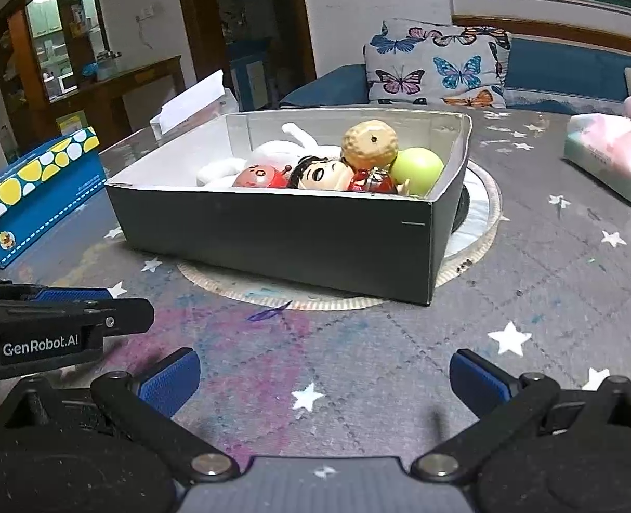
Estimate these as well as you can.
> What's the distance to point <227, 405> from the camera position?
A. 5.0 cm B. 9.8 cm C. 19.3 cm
C. 19.3 cm
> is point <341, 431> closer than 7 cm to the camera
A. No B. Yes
A. No
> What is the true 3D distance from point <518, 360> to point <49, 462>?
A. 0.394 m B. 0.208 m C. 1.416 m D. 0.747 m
B. 0.208 m
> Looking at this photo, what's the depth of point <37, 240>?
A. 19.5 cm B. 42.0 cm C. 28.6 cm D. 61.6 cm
B. 42.0 cm
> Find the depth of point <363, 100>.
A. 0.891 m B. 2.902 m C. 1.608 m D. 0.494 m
C. 1.608 m
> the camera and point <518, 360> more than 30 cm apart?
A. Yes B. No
B. No
